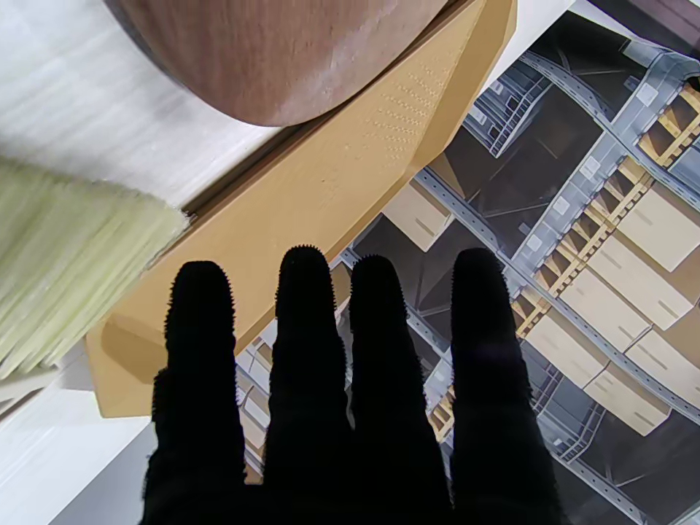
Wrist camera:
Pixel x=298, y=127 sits 21 centimetres from the camera.
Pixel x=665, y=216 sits 65 centimetres from the camera.
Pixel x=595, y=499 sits 62 centimetres from the camera.
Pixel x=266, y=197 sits 22 centimetres from the camera.
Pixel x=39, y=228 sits 11 centimetres from the camera.
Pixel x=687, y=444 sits 63 centimetres from the camera.
